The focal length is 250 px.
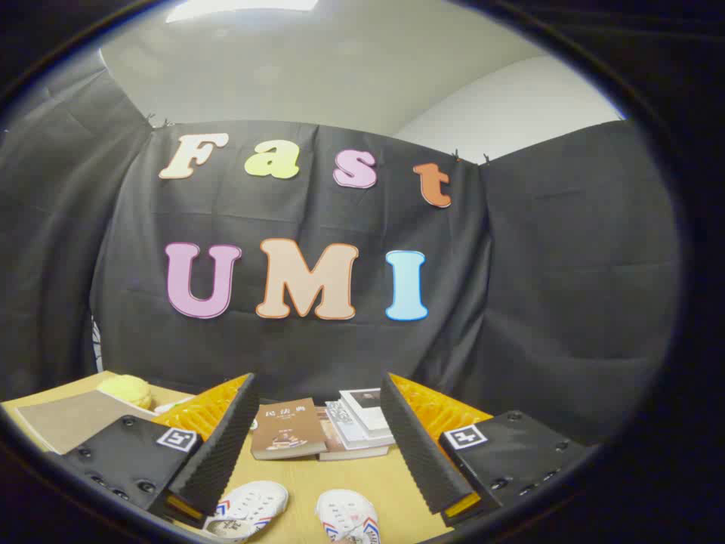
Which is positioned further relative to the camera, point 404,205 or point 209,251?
point 404,205

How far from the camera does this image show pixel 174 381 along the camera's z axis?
68.0 cm

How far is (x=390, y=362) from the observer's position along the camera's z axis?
3.026 feet

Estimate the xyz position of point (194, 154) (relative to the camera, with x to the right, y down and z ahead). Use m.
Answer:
(-0.793, -0.688, 0.881)

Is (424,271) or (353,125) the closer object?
(424,271)

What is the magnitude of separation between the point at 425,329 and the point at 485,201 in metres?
0.86

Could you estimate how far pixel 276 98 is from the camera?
1.56 m

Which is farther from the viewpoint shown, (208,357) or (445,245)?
(445,245)

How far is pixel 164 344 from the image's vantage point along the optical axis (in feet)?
2.30

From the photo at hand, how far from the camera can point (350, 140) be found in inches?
43.83

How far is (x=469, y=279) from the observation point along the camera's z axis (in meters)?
1.09

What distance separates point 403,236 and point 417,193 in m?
0.28

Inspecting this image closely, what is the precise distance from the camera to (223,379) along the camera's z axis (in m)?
0.76

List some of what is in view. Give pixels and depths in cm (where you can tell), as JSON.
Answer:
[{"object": "brown book", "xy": [288, 429], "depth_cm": 44.8}, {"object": "wooden table", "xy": [305, 471]}, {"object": "flat brownish-grey box", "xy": [75, 419]}]

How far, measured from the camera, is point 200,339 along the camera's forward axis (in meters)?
0.77

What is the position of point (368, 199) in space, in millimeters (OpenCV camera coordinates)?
(35, -369, 1056)

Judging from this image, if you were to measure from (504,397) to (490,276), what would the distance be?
650 mm

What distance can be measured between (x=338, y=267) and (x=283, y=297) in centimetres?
25.0
